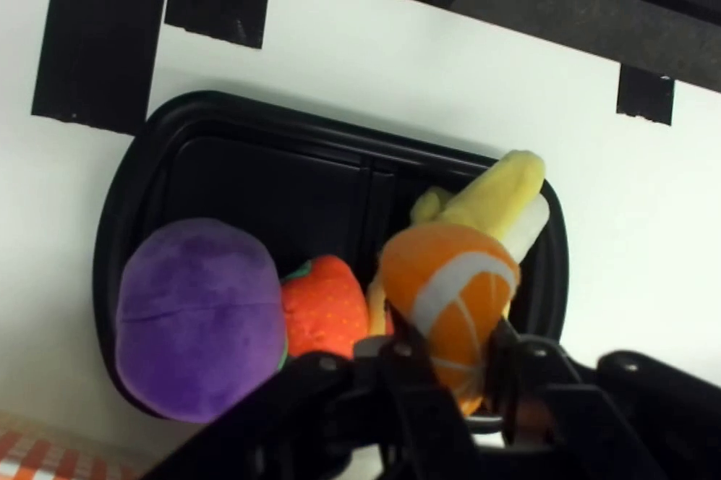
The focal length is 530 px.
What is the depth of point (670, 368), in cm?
11.8
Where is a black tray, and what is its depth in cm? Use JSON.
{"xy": [309, 179], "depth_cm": 29.0}
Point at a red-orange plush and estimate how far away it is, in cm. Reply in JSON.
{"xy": [325, 307], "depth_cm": 24.5}
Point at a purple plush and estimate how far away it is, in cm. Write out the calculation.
Location: (199, 303)
Edge pixels: (116, 318), (283, 322)
Span in the image = √((283 - 116)² + (322 - 318)²) = 167 px
Physical span ≈ 6.6 cm
Distance from the camera = focal length · physical span / span in the image = 530 · 6.6 / 167 = 20.9 cm
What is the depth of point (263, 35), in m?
0.28
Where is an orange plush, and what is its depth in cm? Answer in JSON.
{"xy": [450, 270], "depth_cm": 15.5}
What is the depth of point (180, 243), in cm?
20.9
